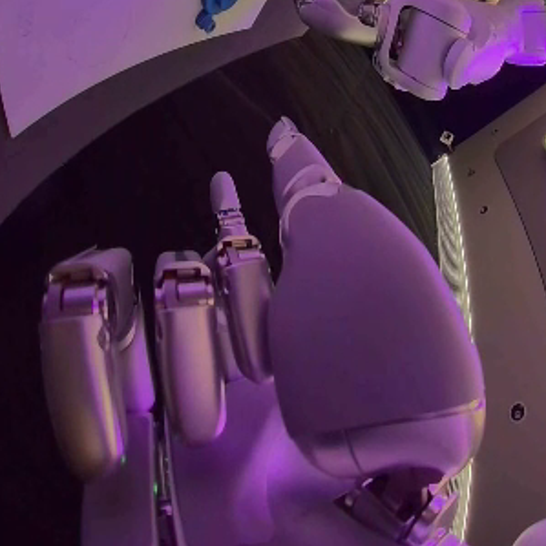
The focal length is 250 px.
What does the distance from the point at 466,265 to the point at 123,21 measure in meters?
2.008

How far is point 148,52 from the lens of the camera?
0.683ft

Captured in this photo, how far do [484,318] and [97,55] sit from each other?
1.785 metres

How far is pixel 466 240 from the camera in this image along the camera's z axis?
1544mm

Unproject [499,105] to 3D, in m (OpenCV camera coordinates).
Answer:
(2.618, -1.454, 1.780)

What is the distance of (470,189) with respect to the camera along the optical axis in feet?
5.788

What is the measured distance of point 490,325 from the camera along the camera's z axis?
1.096 m

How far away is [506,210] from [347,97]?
4.700 ft

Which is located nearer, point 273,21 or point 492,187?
point 273,21

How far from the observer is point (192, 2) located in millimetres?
197

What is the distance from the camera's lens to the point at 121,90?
0.763 ft

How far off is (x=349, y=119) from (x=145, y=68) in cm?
147.9

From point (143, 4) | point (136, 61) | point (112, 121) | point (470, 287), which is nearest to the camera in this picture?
point (143, 4)

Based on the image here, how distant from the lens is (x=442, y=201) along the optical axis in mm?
1996

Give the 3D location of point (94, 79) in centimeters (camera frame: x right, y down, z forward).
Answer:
(-17.7, -14.1, 17.0)

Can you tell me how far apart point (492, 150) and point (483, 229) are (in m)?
0.955

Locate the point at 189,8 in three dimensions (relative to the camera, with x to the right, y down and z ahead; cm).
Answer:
(-10.1, -23.3, 20.0)

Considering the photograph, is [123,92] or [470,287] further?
[470,287]

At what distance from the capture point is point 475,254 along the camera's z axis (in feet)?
4.626

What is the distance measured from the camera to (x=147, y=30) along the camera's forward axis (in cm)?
17.9

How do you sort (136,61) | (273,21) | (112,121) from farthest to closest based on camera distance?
(273,21), (112,121), (136,61)

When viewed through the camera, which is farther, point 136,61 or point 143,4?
point 136,61

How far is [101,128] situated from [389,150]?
6.380 feet
